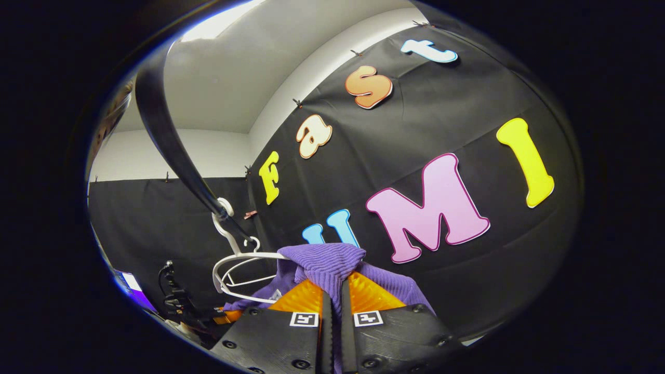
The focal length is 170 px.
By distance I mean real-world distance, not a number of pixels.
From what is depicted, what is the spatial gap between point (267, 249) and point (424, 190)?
1.032 meters

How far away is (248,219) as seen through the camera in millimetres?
1078

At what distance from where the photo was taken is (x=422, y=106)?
40.8 cm

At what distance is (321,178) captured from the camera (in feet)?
2.269

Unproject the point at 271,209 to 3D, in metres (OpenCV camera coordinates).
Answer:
(-0.382, 0.123, 0.969)

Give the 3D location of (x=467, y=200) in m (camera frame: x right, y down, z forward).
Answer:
(0.345, 0.027, 0.321)

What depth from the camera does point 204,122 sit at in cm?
166.6

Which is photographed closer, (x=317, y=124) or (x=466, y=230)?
(x=466, y=230)

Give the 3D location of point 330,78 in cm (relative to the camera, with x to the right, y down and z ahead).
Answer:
(-1.4, -67.7, 68.0)

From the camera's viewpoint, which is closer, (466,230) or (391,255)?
(466,230)

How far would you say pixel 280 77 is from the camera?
1553 mm

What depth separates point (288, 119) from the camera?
0.907m

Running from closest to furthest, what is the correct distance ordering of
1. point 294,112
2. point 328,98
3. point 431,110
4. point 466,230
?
point 466,230, point 431,110, point 328,98, point 294,112

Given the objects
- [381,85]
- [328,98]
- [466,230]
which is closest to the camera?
[466,230]

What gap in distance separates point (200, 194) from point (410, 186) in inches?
18.50

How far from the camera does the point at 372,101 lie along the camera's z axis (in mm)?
530

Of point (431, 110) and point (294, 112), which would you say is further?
point (294, 112)

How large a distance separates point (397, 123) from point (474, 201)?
360 millimetres

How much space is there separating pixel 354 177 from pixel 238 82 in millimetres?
2090

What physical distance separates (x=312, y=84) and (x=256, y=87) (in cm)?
89.8

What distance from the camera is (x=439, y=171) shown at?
376mm

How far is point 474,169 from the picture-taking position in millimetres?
310

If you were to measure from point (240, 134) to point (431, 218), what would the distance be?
8.957 feet
